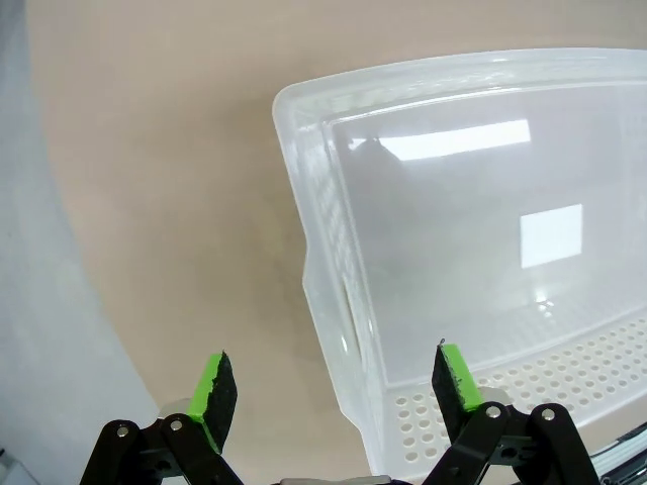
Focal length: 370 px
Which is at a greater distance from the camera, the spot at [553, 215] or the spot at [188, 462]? Out of the spot at [553, 215] and the spot at [188, 462], the one further from the camera is the spot at [553, 215].
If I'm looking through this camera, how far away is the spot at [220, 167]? Seen from the camera, the spot at [220, 167] lies at a depth of 20.0 cm.
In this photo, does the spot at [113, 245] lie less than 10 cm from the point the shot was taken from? no
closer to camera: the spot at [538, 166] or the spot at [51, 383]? Out of the spot at [538, 166] and the spot at [51, 383], closest to the camera is the spot at [538, 166].
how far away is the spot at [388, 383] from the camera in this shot The distance between the lens and the spot at [388, 383] is 24.7 cm.
